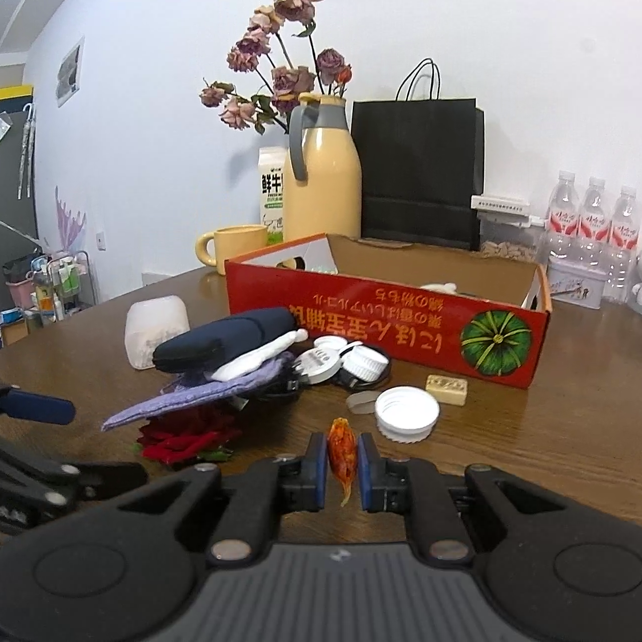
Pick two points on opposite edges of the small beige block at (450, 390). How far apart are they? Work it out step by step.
Physical size ≈ 3.3 cm
Opposite edges: (424, 387), (467, 393)
Apparent size = √((467 − 424)² + (393 − 387)²) = 43 px
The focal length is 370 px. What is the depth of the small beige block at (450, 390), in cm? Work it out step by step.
Depth = focal length × physical size / apparent size = 370 × 3.3 / 43 = 28.4 cm
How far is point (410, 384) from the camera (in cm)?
29.5
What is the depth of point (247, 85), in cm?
79.2
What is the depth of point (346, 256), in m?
0.559
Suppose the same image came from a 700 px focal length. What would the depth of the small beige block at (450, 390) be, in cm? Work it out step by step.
Depth = focal length × physical size / apparent size = 700 × 3.3 / 43 = 53.7 cm
